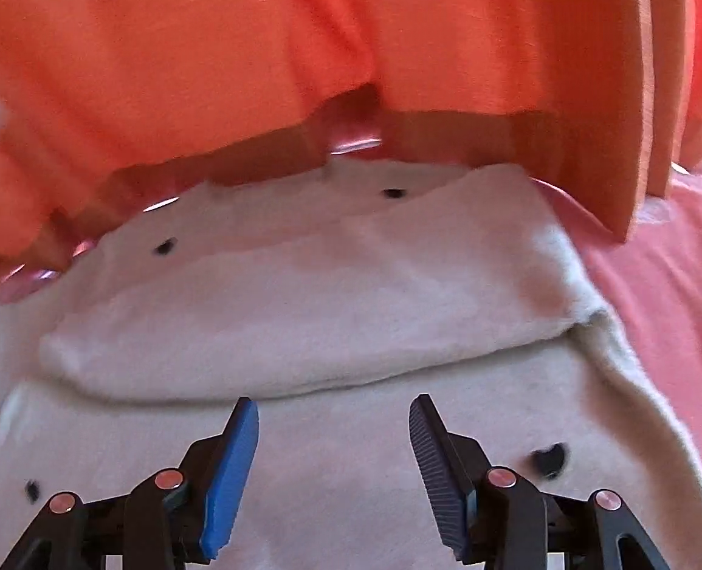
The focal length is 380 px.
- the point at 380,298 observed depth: 24.4 cm.
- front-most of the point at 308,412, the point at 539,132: The point at 308,412.
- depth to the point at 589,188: 26.7 cm.
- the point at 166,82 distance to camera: 26.5 cm.
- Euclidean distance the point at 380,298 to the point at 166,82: 26.1 cm.
